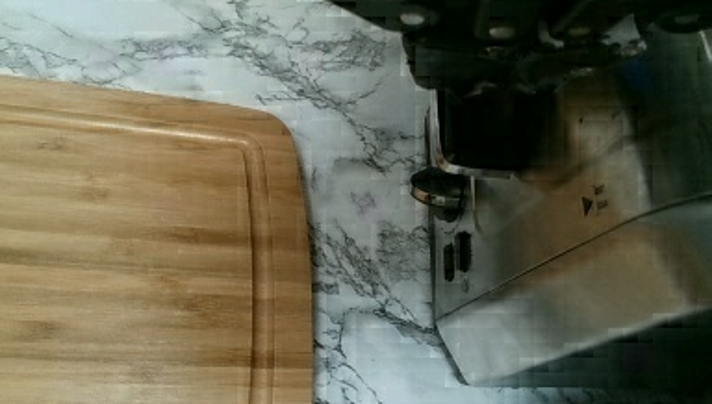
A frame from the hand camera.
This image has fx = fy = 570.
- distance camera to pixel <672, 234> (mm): 137
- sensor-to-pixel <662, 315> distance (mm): 144
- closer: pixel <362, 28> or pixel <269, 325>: pixel <269, 325>
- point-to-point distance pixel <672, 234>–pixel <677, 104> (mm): 32
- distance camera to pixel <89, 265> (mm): 242
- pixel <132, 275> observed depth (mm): 244
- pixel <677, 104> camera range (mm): 140
